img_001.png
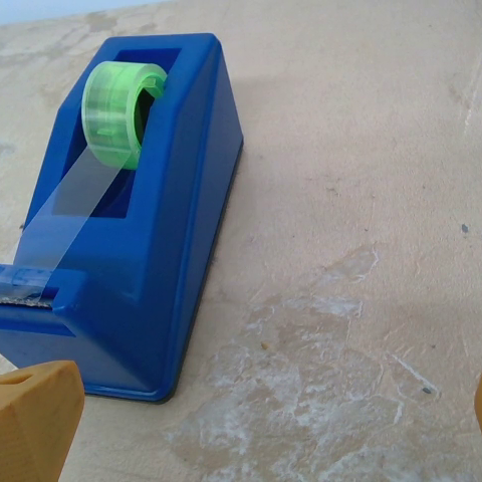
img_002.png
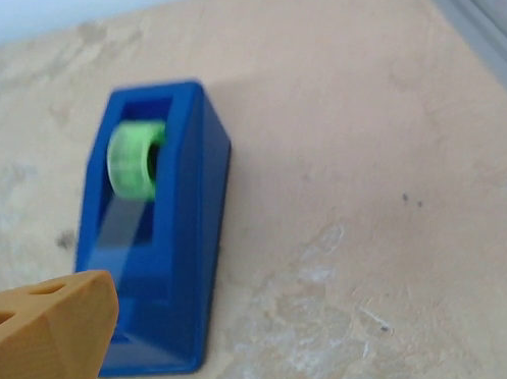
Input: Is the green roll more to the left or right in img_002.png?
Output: Left
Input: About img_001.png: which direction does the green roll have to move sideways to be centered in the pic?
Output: Right
